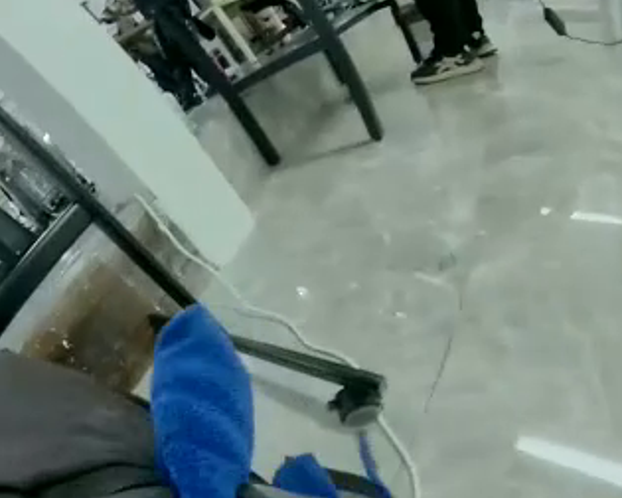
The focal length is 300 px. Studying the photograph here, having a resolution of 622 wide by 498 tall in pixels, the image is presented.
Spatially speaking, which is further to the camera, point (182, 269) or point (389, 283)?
point (182, 269)

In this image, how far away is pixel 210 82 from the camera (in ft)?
3.528

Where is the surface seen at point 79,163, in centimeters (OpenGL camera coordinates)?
(-57.4, 27.0, -65.0)

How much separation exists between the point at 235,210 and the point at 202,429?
87.7 cm

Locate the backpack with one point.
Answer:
[26,431]

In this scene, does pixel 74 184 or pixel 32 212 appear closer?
pixel 74 184

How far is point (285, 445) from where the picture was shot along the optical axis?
0.381m

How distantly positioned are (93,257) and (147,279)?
148 mm

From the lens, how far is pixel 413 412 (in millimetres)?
385

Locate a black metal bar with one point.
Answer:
[301, 360]

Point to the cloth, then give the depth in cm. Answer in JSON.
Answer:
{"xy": [202, 491], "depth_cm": 7.1}

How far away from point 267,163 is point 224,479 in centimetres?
132.3

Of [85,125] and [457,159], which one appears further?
[457,159]

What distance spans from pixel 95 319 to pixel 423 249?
2.389 feet

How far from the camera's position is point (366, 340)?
50.6cm

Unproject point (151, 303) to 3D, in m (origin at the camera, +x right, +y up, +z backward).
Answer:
(-0.400, -0.124, -0.675)

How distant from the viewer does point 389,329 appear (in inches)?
20.08

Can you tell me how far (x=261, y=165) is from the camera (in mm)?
1309

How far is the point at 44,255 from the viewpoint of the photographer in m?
0.265

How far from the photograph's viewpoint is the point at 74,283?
51.3cm
